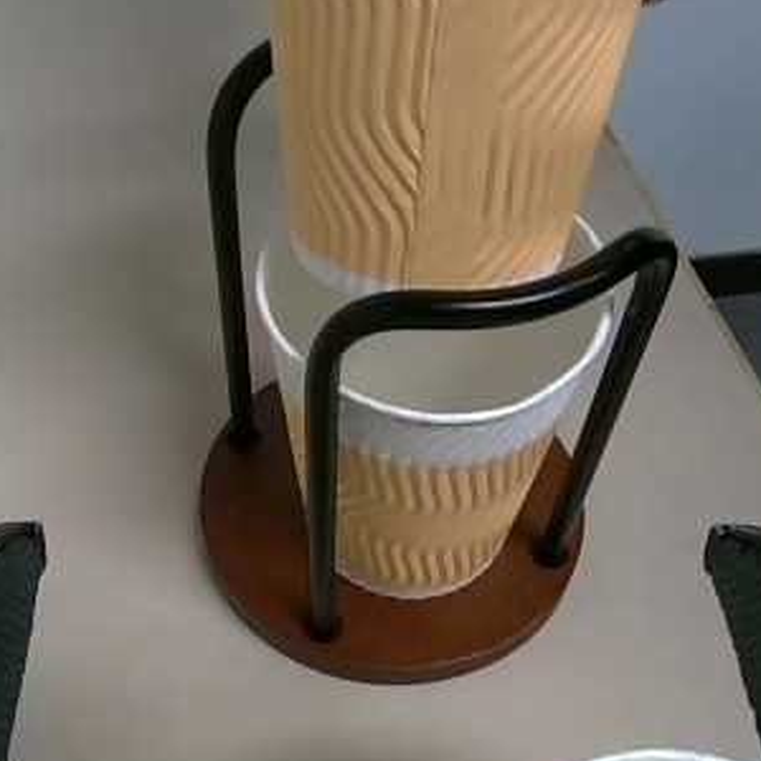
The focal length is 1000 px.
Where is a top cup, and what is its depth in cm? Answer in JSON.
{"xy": [457, 3], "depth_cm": 13.5}
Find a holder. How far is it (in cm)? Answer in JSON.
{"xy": [351, 632], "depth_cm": 25.1}
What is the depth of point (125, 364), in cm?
31.7
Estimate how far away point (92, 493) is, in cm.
29.0
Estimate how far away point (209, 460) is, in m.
0.282
